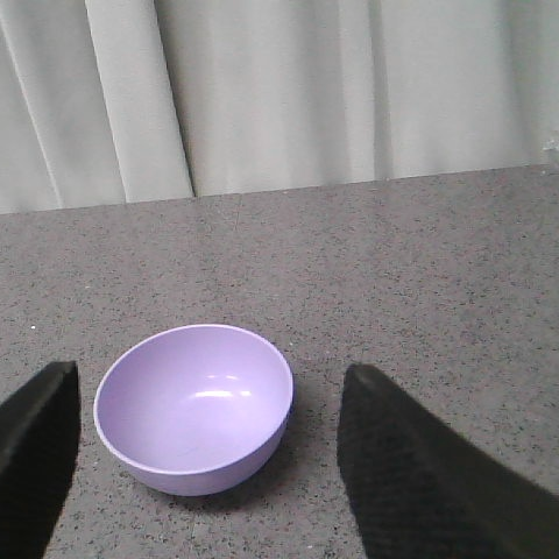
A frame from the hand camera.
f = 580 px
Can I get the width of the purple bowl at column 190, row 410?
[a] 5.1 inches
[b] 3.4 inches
[a] 5.1 inches
